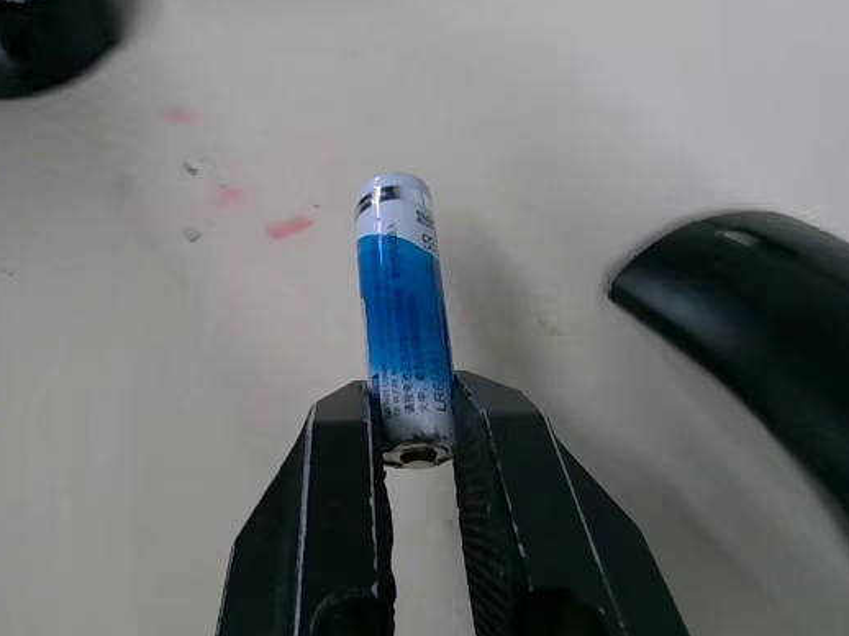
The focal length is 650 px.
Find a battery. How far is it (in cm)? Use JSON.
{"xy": [400, 279], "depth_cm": 10.3}
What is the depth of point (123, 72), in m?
0.194
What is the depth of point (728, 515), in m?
0.125
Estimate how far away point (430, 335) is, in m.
0.099
